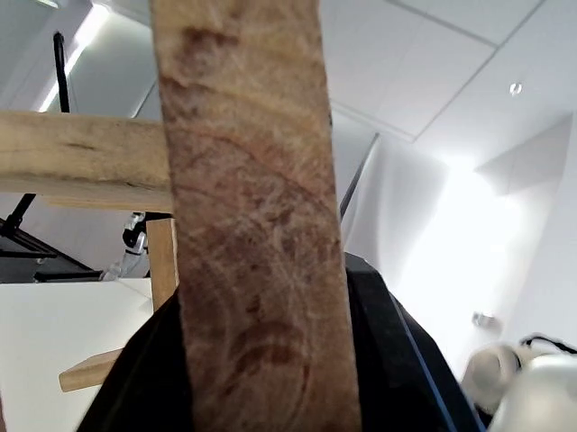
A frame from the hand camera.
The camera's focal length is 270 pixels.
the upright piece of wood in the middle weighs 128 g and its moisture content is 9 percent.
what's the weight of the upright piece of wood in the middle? 128 g
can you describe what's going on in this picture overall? a wooden piece with a rough, brownish grain fills the middle of the view very close up, with other bits of wood to its left. behind it there's something black, and a room with pale walls, a panelled ceiling and bright light on the right. some rounded whitish equipment shows in the lower right corner.
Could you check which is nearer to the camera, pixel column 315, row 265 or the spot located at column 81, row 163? pixel column 315, row 265
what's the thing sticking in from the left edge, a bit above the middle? a light wooden bar
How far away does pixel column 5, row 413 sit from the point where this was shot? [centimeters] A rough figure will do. 27
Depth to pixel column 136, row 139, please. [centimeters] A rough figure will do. 8
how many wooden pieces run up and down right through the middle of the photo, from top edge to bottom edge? just one wooden piece does that.
